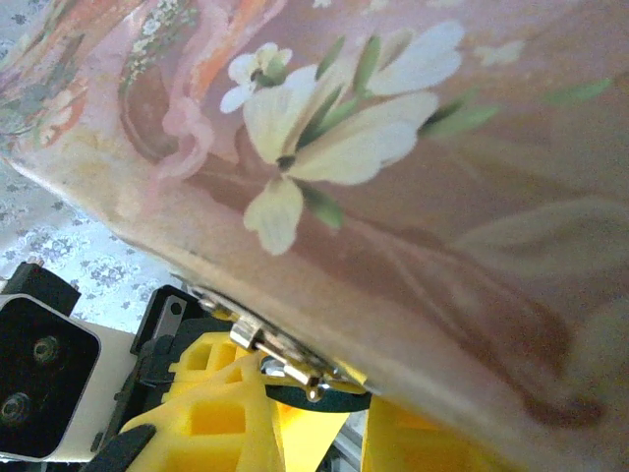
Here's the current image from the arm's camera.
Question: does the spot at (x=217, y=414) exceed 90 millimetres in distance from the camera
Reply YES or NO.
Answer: NO.

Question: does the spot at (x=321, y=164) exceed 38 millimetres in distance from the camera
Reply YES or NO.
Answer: YES.

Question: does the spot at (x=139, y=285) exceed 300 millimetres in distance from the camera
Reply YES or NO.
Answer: YES.

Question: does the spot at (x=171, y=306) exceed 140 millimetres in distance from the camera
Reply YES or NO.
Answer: YES.

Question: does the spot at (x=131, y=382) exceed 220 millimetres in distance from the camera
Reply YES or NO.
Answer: NO.

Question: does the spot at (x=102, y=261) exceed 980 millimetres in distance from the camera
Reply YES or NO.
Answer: NO.

